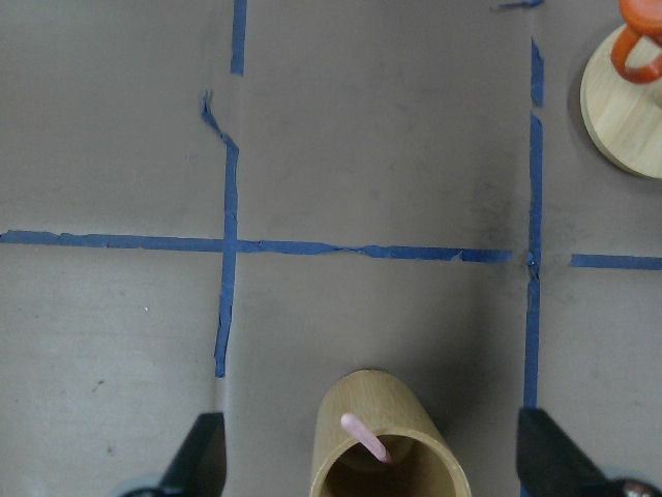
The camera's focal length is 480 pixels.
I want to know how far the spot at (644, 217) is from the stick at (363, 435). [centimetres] Approx. 28.5cm.
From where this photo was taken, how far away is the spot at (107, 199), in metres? Approx. 0.371m.
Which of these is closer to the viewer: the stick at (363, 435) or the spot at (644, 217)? The stick at (363, 435).
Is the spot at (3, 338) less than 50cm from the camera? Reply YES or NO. YES.
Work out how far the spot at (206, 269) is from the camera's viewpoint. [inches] Approx. 14.5in.
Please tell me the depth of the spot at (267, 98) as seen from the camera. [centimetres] Approx. 37.3cm.
